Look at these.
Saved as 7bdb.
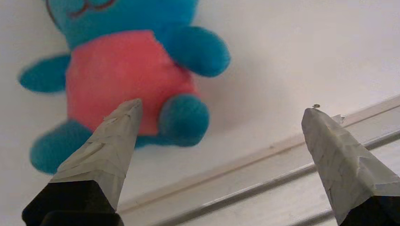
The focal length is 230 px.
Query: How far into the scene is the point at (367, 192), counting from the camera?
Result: It's roughly 7.7 centimeters from the lens.
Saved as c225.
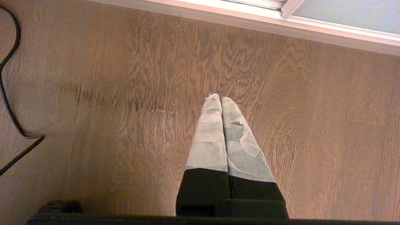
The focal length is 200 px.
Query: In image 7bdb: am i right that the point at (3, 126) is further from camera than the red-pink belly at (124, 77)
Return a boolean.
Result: True
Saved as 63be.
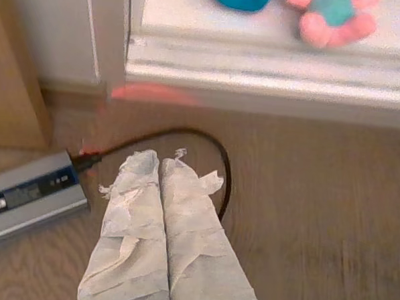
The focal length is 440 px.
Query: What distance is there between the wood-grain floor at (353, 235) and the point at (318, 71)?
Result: Best guess: 28.2 centimeters.
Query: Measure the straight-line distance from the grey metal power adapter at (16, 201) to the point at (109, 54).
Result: approx 28.0 centimeters
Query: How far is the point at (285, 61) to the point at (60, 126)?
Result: Around 41.0 centimeters, point to point.
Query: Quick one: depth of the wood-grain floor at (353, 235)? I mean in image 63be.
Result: Depth: 75.4 centimeters.
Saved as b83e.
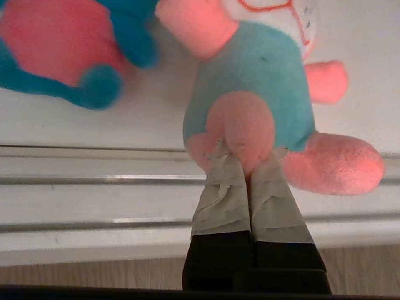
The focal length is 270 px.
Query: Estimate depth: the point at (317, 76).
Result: It's 18.9 centimeters away.
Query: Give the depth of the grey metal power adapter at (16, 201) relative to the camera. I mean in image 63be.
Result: Depth: 64.0 centimeters.
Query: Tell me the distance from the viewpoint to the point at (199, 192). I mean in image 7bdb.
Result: The point at (199, 192) sits about 20.0 centimeters away.
